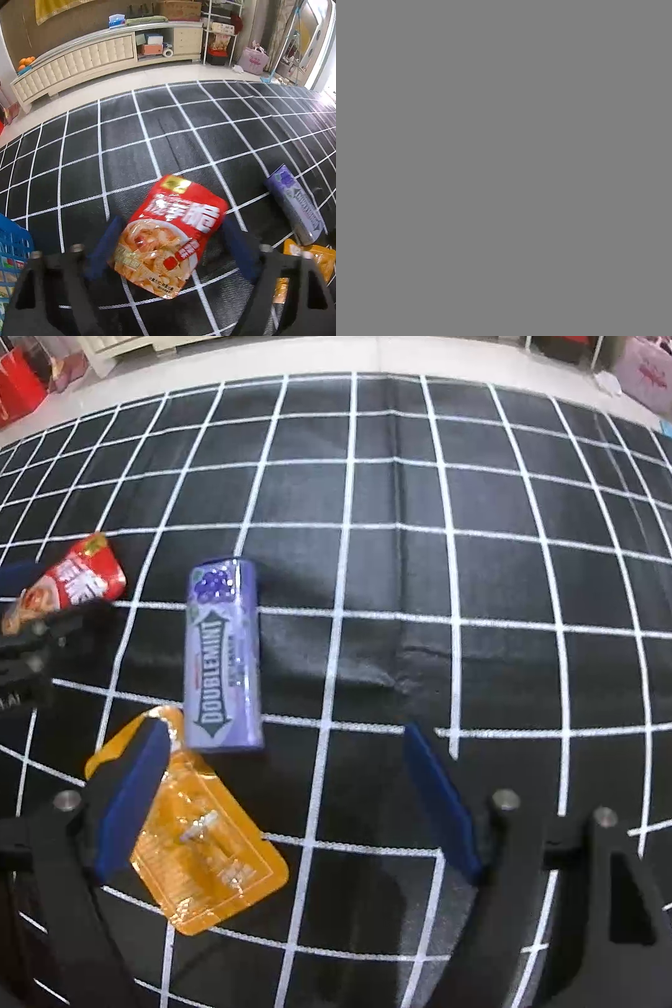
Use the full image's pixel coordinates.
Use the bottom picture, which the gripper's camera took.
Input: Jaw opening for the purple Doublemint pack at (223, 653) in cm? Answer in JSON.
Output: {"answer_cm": 2.9}
